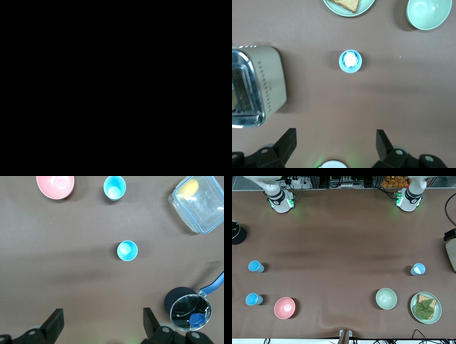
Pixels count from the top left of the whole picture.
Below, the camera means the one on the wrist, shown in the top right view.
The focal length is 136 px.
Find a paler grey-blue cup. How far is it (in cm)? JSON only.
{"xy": [350, 61], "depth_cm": 50.1}
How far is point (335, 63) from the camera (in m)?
0.544
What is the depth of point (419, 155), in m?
0.666
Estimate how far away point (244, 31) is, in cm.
51.6
